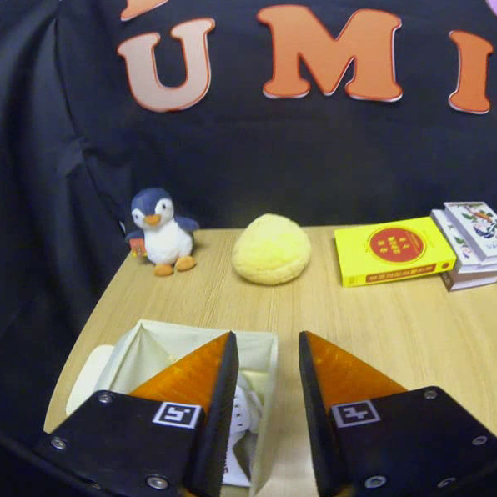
### If I want to set a napkin beside the toy penguin on the side facing the yellow book, which side of the toy penguin is that in the image, right or left?
right

### Leave the leftmost of the two items and take the other. Which one gets taken, the toy penguin or the yellow book?
the yellow book

